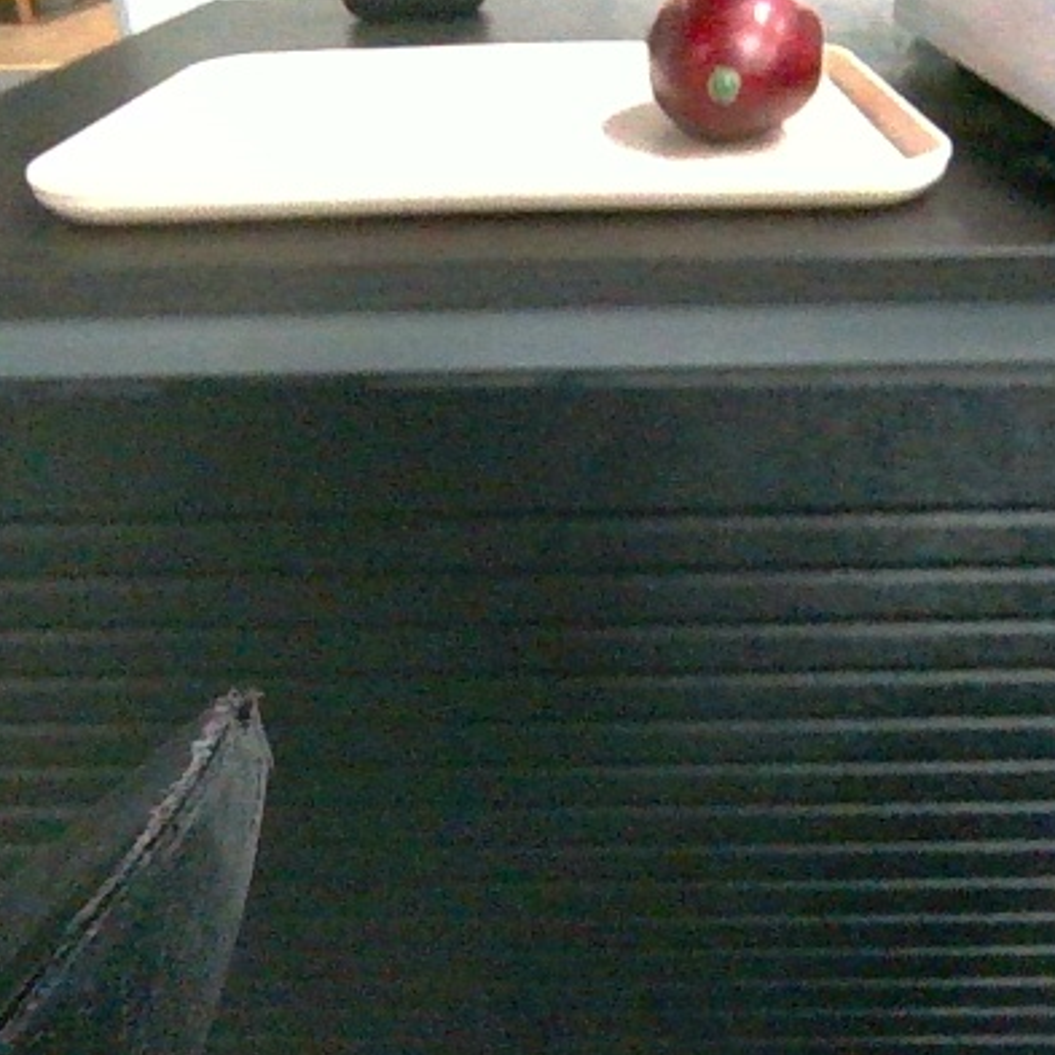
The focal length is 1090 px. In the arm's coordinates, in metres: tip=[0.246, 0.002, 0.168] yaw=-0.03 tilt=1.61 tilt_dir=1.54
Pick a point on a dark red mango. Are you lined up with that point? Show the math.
Dark red mango: at (734, 57)
Where the gripper would land if lowered straight down: (675, 1035)
Error right in the picture ≈ 0.040 m
Error up in the picture ≈ 0.309 m
Picture right, in the arm's axes = (cos(yaw), sin(yaw)) = (cos(-0.03), sin(-0.03)) = (1.000, -0.030)
Picture up, in the arm's axes = (-sin(yaw), cos(yaw)) = (0.030, 1.000)
Move = error right × picture right + error up × picture up = 0.040 × (1.000, -0.030) + 0.309 × (0.030, 1.000) = (0.049, 0.308) m
Target = tip + move = (0.246, 0.002) + (0.049, 0.308) = (0.295, 0.310) m
Distance to move = √(0.049² + 0.308²) = 0.312 m
Lined up (within 0.02 m)? 0.312 ≥ 0.02, so no
